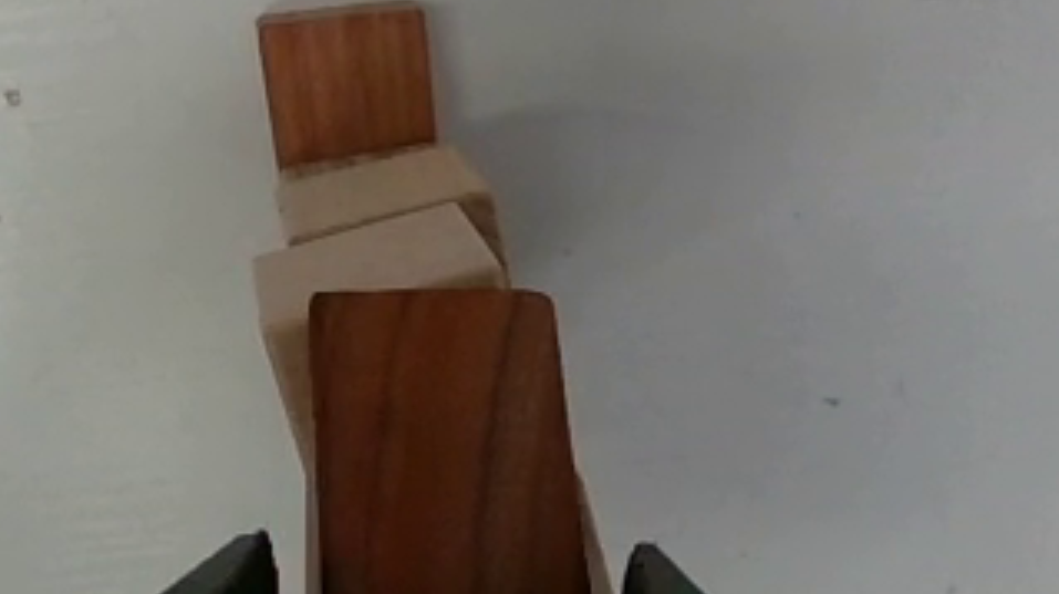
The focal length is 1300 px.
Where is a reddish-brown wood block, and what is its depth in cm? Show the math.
Location: (443, 429)
Edge pixels: (318, 473), (573, 459)
Size in the image = sqrt((573 - 318)**2 + (473 - 459)**2) = 255 px
True size ~ 2.9 cm
Depth = focal length * true size / size in the image = 1300 * 2.9 / 255 = 14.8 cm
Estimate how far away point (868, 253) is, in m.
0.285
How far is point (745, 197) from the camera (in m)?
0.273
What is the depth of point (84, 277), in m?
0.251
